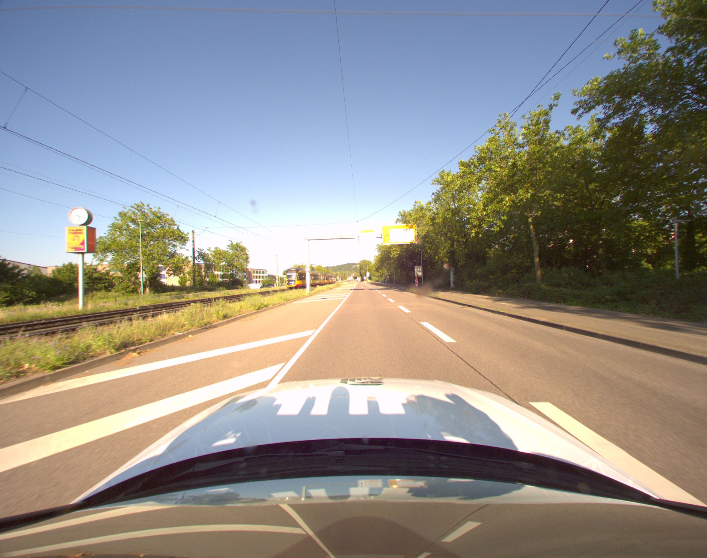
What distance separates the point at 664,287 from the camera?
31.0ft

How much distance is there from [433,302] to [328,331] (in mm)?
10828

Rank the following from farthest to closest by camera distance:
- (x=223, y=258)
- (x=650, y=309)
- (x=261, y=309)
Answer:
(x=223, y=258)
(x=261, y=309)
(x=650, y=309)

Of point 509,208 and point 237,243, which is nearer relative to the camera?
point 509,208

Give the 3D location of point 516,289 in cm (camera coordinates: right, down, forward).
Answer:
(1021, 76, 1712)

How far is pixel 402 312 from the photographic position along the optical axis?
1195cm

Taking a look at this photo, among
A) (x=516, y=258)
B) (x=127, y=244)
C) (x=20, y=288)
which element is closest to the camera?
(x=516, y=258)

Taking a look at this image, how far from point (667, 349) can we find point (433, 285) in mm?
30265

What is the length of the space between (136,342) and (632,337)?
36.2 ft

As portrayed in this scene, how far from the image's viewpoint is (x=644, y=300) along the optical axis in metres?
9.89

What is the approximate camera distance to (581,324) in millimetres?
7598

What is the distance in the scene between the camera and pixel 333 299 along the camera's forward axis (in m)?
20.0

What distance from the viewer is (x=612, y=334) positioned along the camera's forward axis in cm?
633

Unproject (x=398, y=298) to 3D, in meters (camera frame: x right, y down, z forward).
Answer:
(3.17, 1.63, 20.83)

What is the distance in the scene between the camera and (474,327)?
8.05 meters

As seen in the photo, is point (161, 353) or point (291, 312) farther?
point (291, 312)

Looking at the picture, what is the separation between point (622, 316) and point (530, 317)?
8.82ft

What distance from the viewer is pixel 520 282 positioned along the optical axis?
57.0 feet

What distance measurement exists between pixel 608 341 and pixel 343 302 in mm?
13560

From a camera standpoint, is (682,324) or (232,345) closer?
(232,345)

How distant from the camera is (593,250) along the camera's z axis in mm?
25917

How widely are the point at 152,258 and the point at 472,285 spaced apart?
42.5m

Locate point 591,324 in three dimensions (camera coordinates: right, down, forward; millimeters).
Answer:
(6575, 1323, 7470)
